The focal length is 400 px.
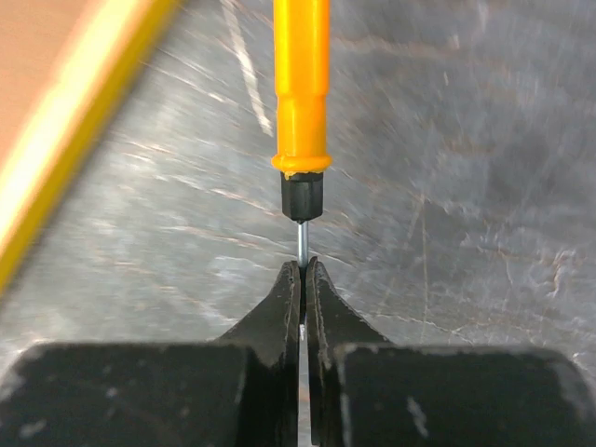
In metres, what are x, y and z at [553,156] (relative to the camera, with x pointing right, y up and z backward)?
(0.110, 0.029, -0.169)

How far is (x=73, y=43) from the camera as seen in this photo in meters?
0.173

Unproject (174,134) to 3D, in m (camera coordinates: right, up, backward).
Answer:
(-0.056, 0.041, -0.186)

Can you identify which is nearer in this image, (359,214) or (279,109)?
(279,109)

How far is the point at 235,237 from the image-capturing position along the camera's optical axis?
0.637 feet

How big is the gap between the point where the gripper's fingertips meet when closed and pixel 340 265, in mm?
45

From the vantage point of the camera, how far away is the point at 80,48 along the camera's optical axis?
0.541ft

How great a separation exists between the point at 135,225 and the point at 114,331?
0.060 m

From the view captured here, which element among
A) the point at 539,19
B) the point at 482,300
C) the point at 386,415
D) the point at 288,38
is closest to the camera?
the point at 386,415

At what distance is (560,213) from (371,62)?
0.350 ft

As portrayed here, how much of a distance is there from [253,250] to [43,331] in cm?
12.7

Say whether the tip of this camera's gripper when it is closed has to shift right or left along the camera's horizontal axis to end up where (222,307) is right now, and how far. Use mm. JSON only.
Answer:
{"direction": "left", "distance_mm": 41}

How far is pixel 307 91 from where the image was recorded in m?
0.117

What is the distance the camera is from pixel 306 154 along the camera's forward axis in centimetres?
12.2

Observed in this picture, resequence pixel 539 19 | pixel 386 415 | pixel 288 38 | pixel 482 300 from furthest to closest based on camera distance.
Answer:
pixel 482 300
pixel 539 19
pixel 288 38
pixel 386 415

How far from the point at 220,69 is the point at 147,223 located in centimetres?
8.1

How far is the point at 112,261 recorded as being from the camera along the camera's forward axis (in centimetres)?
20.4

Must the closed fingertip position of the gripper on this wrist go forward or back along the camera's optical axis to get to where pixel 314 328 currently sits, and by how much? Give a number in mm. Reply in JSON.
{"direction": "back", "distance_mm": 61}

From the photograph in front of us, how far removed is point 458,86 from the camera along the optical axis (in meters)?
0.167

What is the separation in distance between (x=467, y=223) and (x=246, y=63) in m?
0.121

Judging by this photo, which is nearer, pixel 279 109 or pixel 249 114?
pixel 279 109

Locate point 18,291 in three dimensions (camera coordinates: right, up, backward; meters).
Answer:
(-0.147, -0.036, -0.214)

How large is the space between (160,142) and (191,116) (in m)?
0.019

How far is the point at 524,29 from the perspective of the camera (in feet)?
0.524

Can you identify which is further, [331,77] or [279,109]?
[331,77]

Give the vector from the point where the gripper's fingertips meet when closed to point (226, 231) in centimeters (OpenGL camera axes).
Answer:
(-3.7, 1.4, -4.4)

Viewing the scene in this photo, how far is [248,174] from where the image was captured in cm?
18.6
